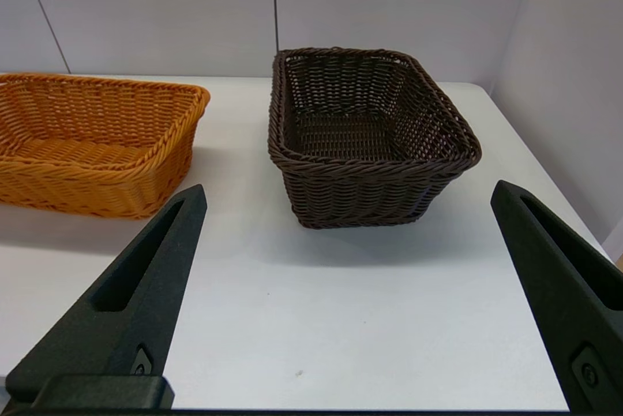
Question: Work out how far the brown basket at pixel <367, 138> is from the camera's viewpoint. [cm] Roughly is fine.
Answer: Around 53 centimetres

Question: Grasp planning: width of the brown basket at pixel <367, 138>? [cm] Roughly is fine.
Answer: Around 20 centimetres

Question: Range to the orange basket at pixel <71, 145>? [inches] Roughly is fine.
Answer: Around 20 inches

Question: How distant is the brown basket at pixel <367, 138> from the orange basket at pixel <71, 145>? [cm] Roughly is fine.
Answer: Around 41 centimetres

